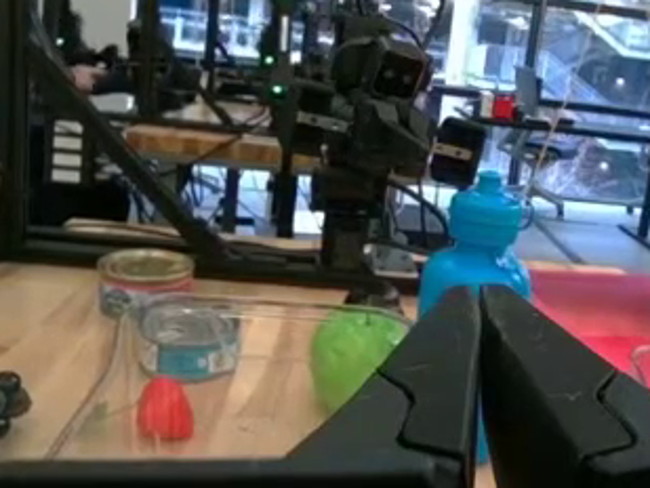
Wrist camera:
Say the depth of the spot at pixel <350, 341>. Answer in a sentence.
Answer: The spot at pixel <350, 341> has a depth from the camera of 49 cm.
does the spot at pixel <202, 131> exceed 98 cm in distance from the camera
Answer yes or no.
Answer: Yes.
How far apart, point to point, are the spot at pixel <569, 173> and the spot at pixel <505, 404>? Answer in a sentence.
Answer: As the crow flies, the spot at pixel <569, 173> to the spot at pixel <505, 404> is 532 cm.
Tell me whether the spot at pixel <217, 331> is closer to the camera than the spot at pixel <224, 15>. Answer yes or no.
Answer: Yes.
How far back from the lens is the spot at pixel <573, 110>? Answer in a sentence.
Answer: The estimated depth of the spot at pixel <573, 110> from the camera is 472 cm.
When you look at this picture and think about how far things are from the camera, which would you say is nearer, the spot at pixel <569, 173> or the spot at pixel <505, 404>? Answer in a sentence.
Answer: Between the spot at pixel <569, 173> and the spot at pixel <505, 404>, the one closer to the camera is the spot at pixel <505, 404>.
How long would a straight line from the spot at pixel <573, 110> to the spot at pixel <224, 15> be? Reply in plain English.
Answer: Straight-line distance, the spot at pixel <573, 110> to the spot at pixel <224, 15>: 252 cm.
